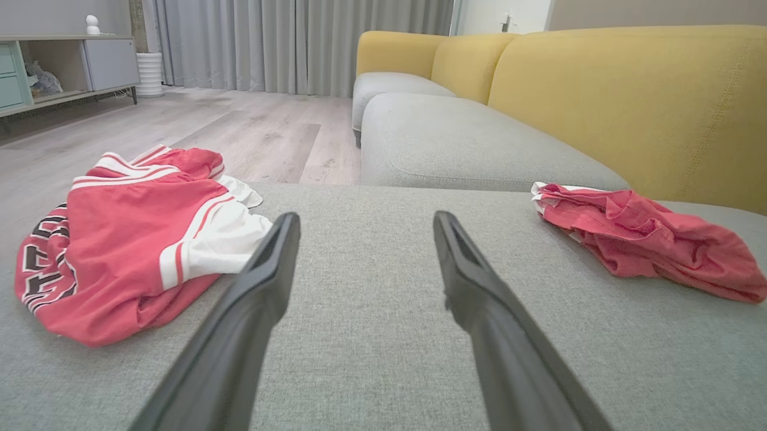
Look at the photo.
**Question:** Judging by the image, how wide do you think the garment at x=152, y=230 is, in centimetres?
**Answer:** 22.4 cm wide.

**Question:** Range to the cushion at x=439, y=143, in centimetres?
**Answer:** Around 79.5 cm.

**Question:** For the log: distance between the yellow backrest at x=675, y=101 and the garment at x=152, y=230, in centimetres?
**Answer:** Approximately 94.9 cm.

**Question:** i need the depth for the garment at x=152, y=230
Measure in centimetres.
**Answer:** I'd estimate 28.6 cm.

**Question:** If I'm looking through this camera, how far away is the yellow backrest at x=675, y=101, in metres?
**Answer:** Close to 0.687 m.

